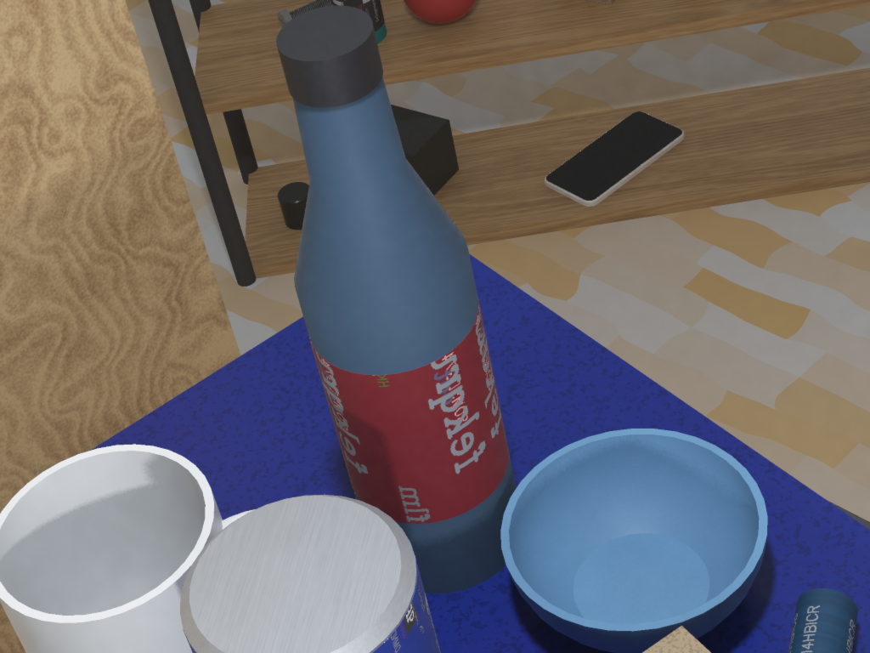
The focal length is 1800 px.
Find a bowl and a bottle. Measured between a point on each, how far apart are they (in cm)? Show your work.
Bowl: pixel (635, 537), depth ~ 67.7 cm
Bottle: pixel (393, 312), depth ~ 58.5 cm
Difference in the image plane ~ 12.2 cm
Depth difference = 67.7 - 58.5 = 9.2 cm
Total distance = sqrt(difference in the image plane**2 + depth difference**2) = sqrt(12.2**2 + 9.2**2) = 15.3 cm
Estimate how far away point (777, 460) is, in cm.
167.0
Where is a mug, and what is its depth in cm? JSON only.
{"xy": [105, 551], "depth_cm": 66.8}
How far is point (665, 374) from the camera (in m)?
1.78
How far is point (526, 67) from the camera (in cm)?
221.1
